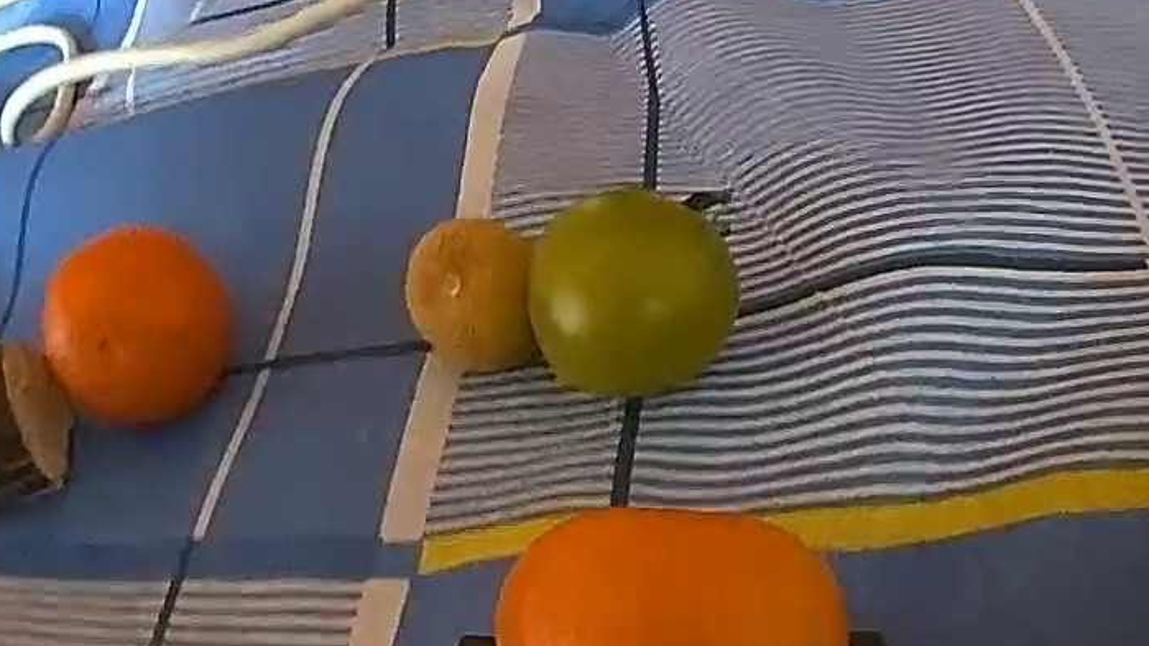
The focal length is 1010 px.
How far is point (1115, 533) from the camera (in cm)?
13.1
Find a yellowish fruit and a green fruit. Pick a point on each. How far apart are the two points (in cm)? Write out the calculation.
Yellowish fruit: pixel (474, 265), depth ≈ 16.8 cm
Green fruit: pixel (628, 295), depth ≈ 15.2 cm
Difference across the image ≈ 2.8 cm
Depth difference = 16.8 - 15.2 = 1.6 cm
Straight-line distance = √(difference across the image² + depth difference²) = √(2.8² + 1.6²) = 3.2 cm
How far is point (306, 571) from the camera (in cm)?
15.4
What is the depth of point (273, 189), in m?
0.223
